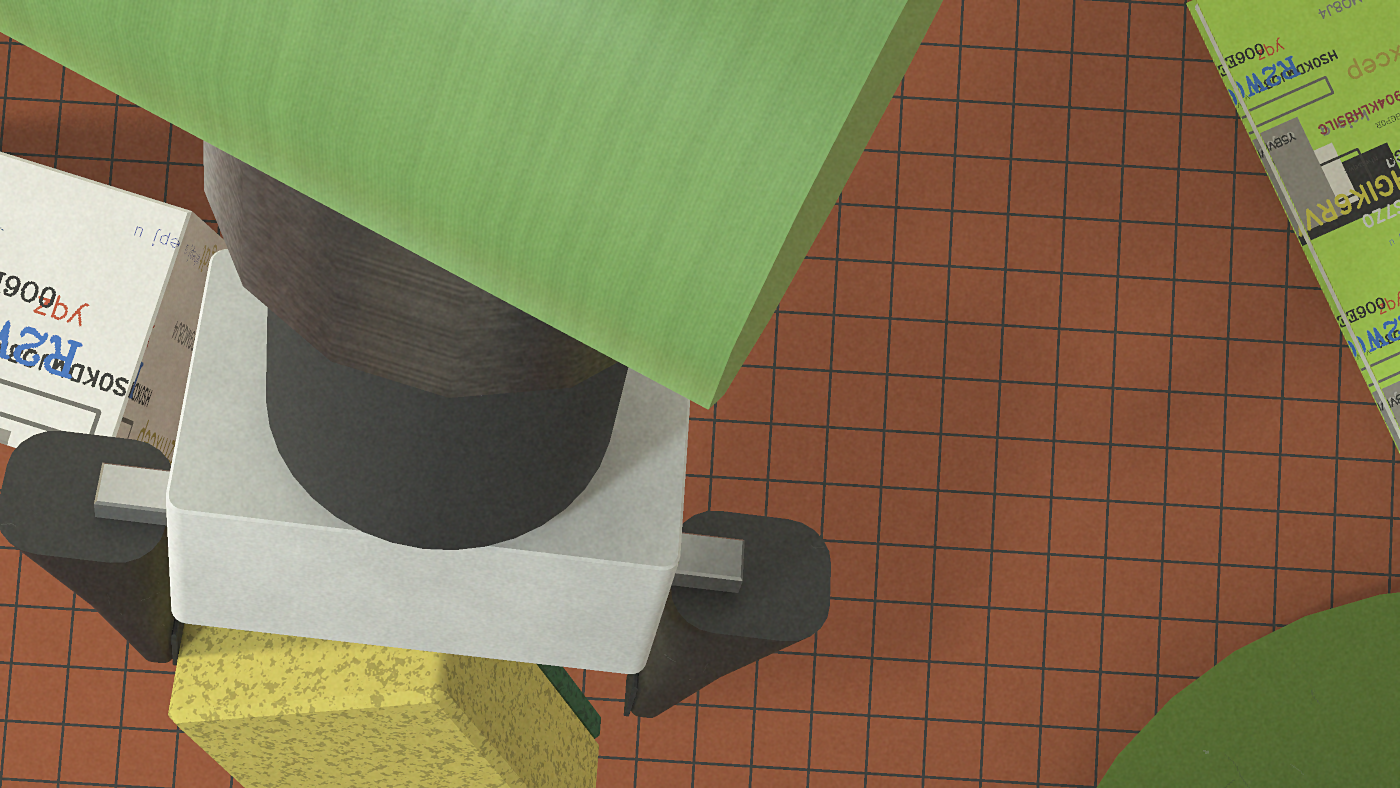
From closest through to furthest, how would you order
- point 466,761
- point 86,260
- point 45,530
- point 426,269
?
point 426,269
point 45,530
point 466,761
point 86,260

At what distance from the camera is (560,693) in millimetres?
564

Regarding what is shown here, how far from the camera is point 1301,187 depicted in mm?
700

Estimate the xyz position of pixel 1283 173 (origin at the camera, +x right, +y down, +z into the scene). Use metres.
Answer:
(0.162, -0.061, 0.700)

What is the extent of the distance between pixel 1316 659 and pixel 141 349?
0.32 m

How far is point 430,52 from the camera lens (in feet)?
0.91

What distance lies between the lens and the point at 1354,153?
701mm

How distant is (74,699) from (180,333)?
4.46 inches

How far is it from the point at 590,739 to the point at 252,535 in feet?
0.56

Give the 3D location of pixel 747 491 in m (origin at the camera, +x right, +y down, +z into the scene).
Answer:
(0.013, 0.027, 0.701)

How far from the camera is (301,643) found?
1.670 feet

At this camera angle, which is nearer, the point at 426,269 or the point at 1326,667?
the point at 426,269

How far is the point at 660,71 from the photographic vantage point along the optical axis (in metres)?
0.27

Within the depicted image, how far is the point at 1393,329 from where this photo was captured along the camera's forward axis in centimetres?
69.6

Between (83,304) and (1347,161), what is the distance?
0.34m

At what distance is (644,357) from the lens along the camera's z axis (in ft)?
1.00

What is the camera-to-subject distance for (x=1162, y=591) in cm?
69.9

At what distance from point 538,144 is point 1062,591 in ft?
1.45

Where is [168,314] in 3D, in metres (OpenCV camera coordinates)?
(-0.134, -0.020, 0.637)

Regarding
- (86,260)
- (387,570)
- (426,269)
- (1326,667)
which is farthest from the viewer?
(1326,667)

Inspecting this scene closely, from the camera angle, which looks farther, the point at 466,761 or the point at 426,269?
the point at 466,761

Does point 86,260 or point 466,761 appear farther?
point 86,260

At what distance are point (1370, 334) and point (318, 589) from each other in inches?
14.29
